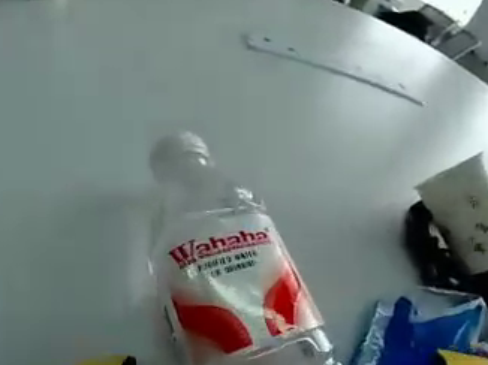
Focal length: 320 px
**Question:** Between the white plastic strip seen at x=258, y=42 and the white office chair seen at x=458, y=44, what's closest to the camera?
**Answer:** white plastic strip

